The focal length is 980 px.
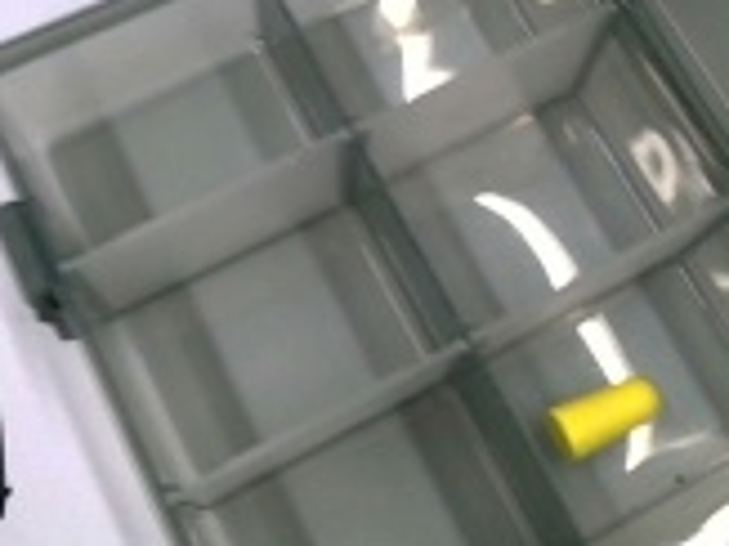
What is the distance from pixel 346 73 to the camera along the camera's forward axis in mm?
243

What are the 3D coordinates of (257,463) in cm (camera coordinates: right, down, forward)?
(-2.0, 3.6, 18.8)

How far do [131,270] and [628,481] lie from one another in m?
0.12

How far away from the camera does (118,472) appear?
219 mm

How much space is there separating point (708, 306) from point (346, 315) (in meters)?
0.09

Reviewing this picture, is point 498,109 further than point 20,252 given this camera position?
Yes

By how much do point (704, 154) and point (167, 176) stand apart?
0.405 feet

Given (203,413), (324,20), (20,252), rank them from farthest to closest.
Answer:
(324,20), (203,413), (20,252)

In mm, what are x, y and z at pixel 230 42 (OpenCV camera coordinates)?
(-33, -56, 235)

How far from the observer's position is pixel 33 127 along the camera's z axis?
0.24 meters

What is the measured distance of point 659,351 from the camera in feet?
0.74

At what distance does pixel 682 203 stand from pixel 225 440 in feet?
0.40

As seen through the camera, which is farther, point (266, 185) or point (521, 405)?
point (521, 405)

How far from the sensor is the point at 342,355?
0.23m

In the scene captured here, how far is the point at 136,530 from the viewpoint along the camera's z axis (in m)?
0.22

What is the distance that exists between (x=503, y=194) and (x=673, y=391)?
0.06 m

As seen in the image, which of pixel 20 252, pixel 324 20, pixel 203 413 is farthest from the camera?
pixel 324 20

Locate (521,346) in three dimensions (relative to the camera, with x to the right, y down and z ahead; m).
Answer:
(0.036, 0.017, 0.226)

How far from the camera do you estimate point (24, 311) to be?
22.8cm

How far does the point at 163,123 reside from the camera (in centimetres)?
23.9

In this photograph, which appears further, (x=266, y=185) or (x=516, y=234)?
(x=516, y=234)

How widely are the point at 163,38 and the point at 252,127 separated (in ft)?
0.10

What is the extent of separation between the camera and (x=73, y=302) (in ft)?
0.62
